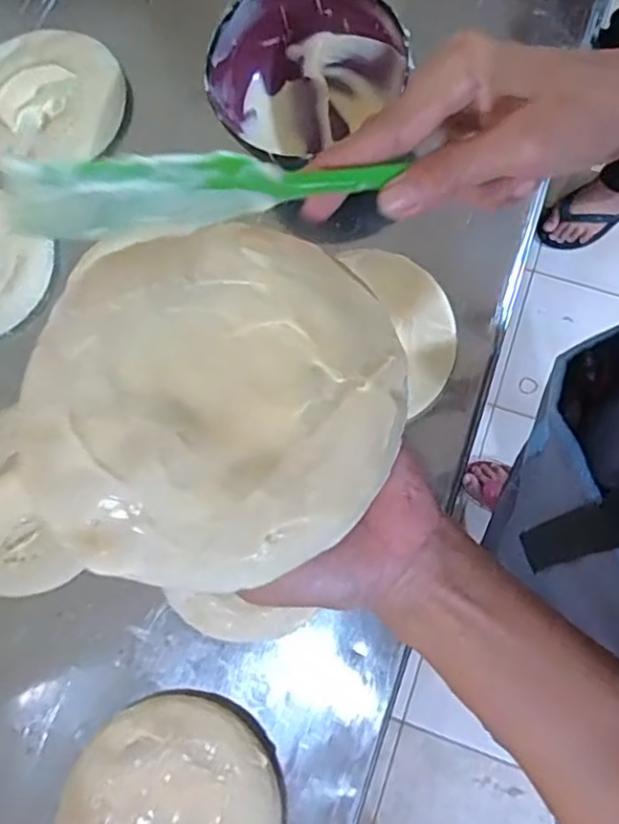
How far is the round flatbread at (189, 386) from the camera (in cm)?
25.0
